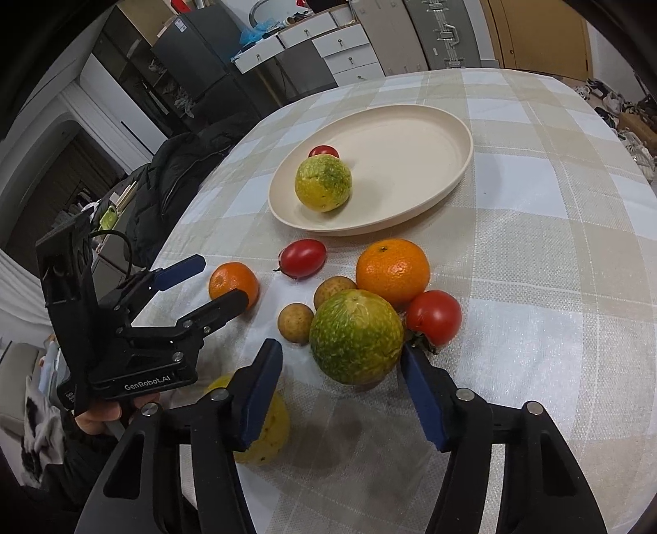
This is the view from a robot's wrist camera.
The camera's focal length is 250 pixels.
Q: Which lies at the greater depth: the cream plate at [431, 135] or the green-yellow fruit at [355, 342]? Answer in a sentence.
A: Comparing the green-yellow fruit at [355, 342] and the cream plate at [431, 135], the more distant object is the cream plate.
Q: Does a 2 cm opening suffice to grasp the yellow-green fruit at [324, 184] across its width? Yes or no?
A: no
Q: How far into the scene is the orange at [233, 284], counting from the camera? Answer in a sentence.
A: The camera sees the orange at [233, 284] at a depth of 18.6 cm.
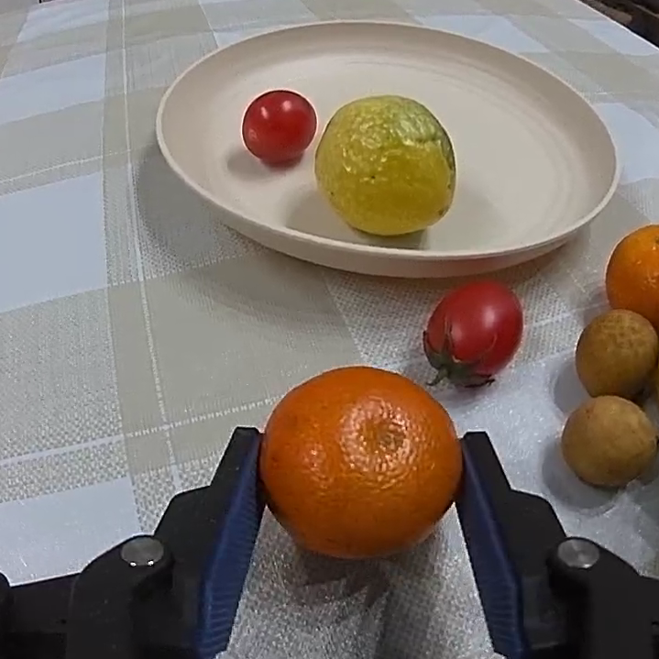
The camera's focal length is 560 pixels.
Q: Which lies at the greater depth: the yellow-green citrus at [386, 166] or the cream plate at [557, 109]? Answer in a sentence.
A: Comparing the cream plate at [557, 109] and the yellow-green citrus at [386, 166], the more distant object is the cream plate.
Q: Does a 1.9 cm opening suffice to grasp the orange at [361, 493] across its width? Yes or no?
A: no
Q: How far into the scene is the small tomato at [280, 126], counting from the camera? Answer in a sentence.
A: The camera sees the small tomato at [280, 126] at a depth of 25.3 cm.
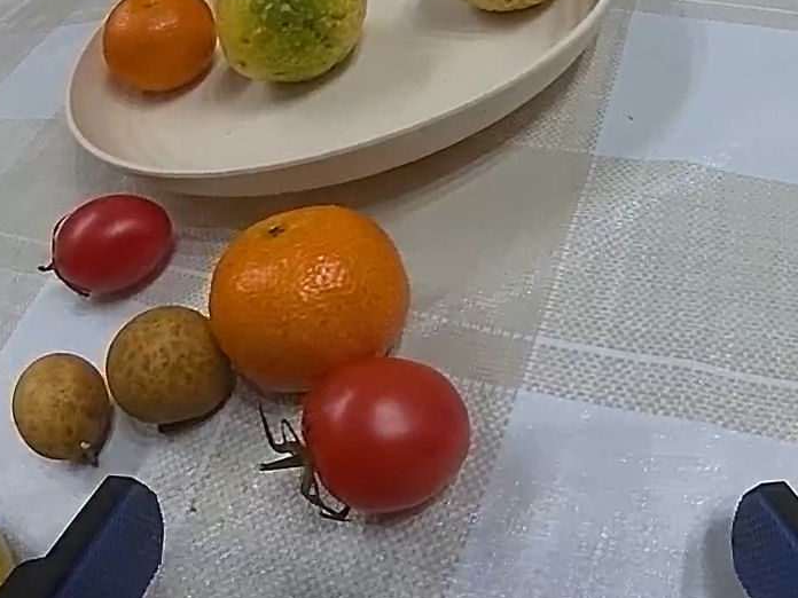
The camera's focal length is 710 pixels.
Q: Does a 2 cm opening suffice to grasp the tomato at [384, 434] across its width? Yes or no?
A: no
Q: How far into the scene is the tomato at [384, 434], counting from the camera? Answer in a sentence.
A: The camera sees the tomato at [384, 434] at a depth of 12.7 cm.
